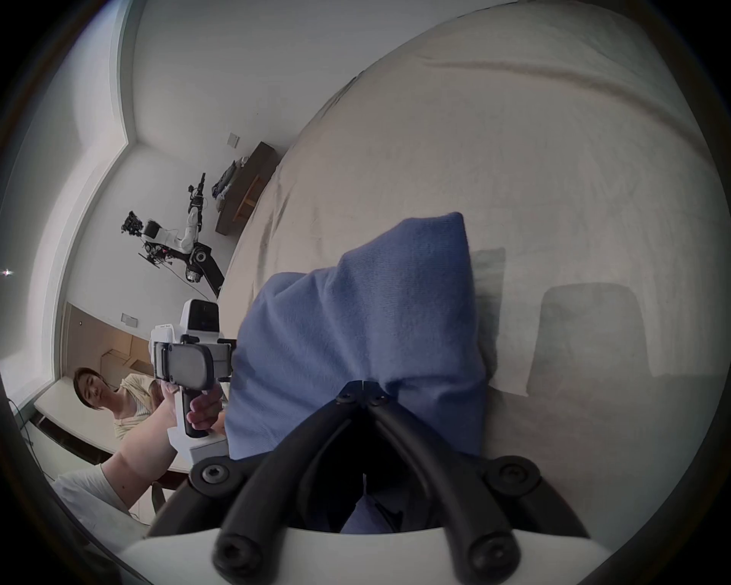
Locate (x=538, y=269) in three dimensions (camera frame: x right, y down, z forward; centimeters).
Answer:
(7.0, -1.0, 6.9)

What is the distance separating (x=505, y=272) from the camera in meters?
0.08

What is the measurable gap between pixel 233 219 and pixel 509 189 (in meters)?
1.94

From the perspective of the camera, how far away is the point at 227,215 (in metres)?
1.52

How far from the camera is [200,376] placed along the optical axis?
0.390ft

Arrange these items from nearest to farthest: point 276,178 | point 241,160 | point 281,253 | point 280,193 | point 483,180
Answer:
point 483,180 → point 281,253 → point 280,193 → point 276,178 → point 241,160

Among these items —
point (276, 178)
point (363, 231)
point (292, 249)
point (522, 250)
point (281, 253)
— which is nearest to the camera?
point (522, 250)

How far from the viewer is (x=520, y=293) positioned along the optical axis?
0.239 feet

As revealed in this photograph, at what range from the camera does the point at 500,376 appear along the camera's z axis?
7.0 cm

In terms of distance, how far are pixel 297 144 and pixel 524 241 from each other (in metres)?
1.21

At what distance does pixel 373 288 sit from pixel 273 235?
389 millimetres

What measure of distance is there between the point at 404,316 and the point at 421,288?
0.045 feet

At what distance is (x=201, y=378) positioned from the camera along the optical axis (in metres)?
0.12

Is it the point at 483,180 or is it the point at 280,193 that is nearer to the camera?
the point at 483,180

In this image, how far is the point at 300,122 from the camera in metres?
1.17

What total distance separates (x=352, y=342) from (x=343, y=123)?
51.4 centimetres

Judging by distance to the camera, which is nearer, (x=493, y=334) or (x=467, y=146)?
(x=493, y=334)

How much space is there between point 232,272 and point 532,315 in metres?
0.94

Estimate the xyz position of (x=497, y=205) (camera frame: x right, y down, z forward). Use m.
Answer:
(0.067, -0.044, 0.091)

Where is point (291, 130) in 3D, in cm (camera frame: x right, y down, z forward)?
(-54.4, -120.2, 124.2)

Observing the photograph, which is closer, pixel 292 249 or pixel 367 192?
pixel 367 192

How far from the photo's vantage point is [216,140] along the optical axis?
131.5 cm

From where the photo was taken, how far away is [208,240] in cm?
187.4
